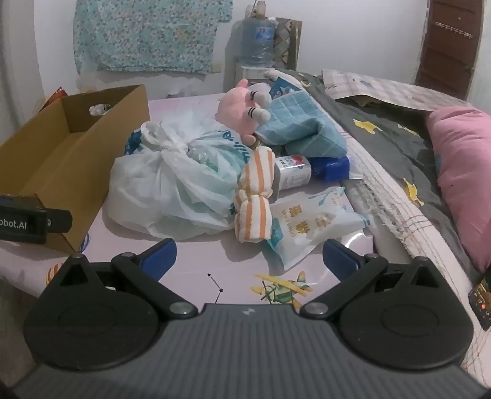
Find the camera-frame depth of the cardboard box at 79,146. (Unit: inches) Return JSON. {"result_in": 10.0}
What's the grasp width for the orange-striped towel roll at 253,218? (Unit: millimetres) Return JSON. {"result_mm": 44}
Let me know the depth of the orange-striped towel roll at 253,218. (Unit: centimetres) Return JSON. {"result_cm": 26.7}
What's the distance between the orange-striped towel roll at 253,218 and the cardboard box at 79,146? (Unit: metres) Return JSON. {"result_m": 0.262}
